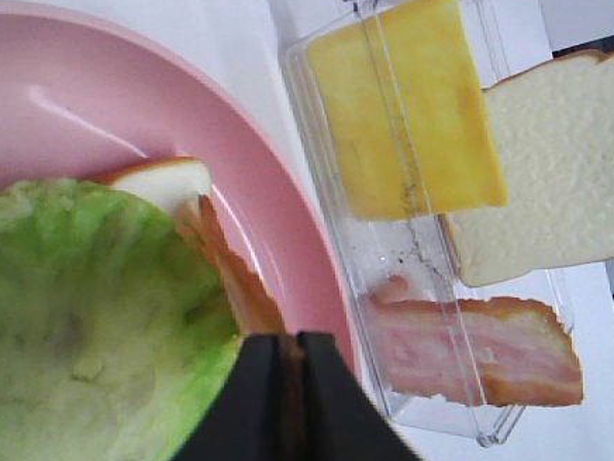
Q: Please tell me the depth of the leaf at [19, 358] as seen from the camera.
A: It's roughly 15.0 cm from the lens.
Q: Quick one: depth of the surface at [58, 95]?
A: 18.9 cm from the camera.
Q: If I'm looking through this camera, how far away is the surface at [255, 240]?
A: 24.0 cm, roughly.
